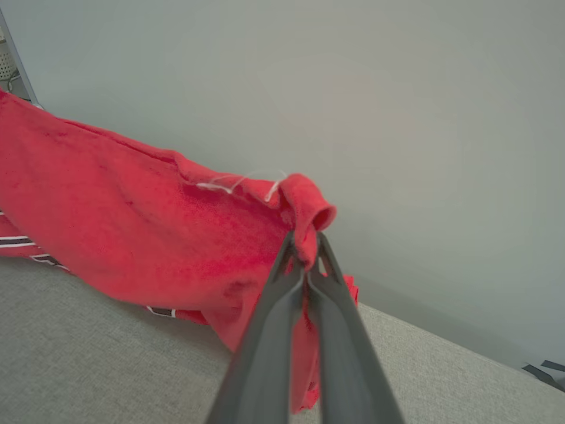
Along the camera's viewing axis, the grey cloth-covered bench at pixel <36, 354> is 7.9 inches out.
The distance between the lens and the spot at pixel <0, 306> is 8.6 inches.
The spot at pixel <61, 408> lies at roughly 7.1 inches from the camera.
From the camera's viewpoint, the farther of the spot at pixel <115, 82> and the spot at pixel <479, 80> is the spot at pixel <115, 82>.
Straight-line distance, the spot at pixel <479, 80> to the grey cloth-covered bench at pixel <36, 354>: 16.8 inches.
